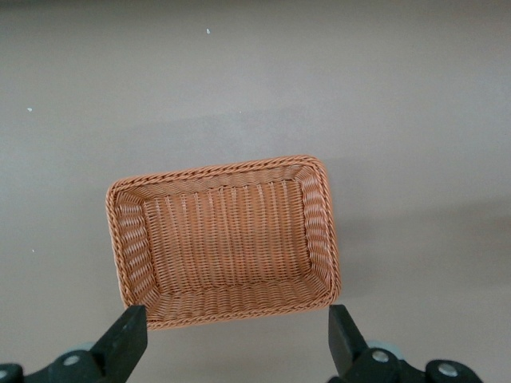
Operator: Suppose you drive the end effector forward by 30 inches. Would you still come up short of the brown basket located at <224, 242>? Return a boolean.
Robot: False
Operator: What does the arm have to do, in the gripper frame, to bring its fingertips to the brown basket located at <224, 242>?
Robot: Left 0.047 meters / down 0.052 meters / forward 0.364 meters
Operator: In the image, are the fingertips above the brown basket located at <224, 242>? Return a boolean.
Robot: False
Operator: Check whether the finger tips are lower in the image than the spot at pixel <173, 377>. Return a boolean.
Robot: False
